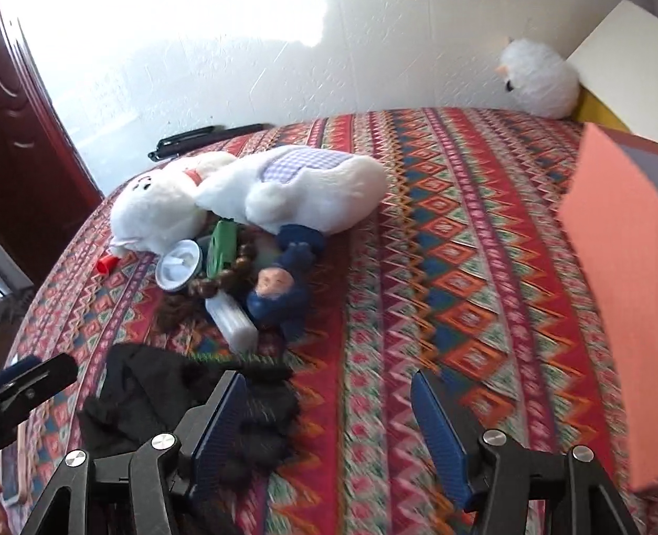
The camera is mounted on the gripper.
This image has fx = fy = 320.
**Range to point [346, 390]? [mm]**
238

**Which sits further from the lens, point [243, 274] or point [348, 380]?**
point [243, 274]

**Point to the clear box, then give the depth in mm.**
No clear box visible.

